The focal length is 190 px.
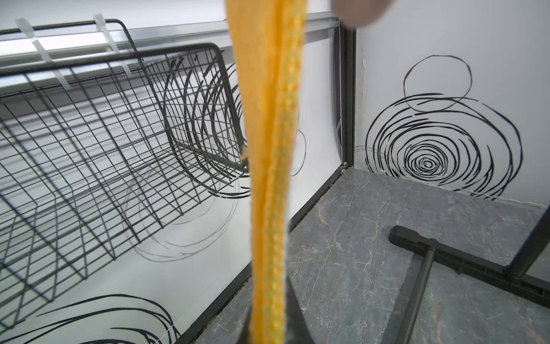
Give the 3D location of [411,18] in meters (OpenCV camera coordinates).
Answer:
(0.294, -0.311, 0.408)

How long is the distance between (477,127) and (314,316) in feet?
1.640

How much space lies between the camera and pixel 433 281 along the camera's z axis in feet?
1.041

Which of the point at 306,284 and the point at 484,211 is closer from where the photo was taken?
the point at 306,284

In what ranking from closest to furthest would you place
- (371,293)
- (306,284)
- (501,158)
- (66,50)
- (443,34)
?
(66,50)
(371,293)
(306,284)
(443,34)
(501,158)

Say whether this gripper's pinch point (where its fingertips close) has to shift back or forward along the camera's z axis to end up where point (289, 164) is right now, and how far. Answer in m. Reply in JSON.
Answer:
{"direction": "back", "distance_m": 0.030}

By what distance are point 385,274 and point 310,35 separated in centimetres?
50.0

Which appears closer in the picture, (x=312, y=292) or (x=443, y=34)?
(x=312, y=292)

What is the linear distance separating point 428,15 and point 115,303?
2.412ft

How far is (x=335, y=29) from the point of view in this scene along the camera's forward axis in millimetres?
493

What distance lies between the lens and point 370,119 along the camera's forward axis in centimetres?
56.6

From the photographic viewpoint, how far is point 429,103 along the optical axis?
1.495 feet

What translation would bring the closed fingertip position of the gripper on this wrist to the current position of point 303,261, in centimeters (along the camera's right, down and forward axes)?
(6.3, 11.6, 29.8)

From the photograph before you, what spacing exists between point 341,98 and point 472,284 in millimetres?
467

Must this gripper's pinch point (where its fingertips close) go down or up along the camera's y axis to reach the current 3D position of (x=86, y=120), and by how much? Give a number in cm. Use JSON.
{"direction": "up", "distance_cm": 10.3}

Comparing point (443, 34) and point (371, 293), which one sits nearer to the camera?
point (371, 293)

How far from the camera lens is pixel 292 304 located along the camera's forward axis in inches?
2.74

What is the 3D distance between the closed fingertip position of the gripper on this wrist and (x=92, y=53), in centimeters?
24.9

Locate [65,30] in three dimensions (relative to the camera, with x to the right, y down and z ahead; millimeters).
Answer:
(-181, -118, 167)

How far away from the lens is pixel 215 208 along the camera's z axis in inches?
14.72

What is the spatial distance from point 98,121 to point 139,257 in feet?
0.635

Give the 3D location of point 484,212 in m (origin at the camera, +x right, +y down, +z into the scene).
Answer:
(0.432, 0.073, 0.391)

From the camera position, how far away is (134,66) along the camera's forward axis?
8.10 inches

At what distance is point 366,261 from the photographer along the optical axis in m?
0.366

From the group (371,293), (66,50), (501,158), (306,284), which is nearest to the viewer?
(66,50)

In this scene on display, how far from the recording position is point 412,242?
0.352 meters

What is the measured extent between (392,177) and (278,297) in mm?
566
